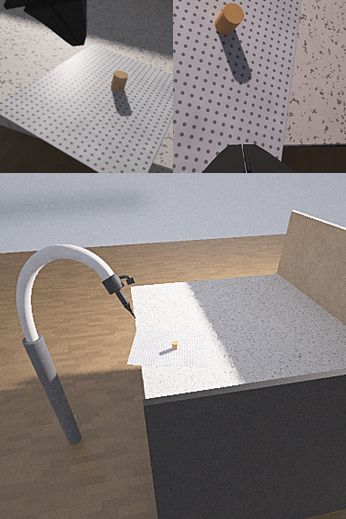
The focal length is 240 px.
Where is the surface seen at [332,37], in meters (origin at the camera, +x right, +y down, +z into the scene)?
(0.122, -0.083, 0.426)

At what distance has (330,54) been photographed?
414 millimetres

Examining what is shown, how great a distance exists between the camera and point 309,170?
132.6 centimetres

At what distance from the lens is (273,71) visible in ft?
1.141

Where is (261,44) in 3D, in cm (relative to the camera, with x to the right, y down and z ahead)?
(0.2, -6.0, 34.8)

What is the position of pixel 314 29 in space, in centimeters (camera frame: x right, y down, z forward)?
(8.9, -9.3, 40.9)

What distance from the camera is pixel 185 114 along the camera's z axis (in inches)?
10.66

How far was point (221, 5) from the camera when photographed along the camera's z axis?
1.079ft

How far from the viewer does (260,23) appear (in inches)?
13.98

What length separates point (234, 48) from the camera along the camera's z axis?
12.77 inches

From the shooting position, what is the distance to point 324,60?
1.327 ft

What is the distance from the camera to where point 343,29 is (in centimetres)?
44.4

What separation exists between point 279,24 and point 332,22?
0.113m
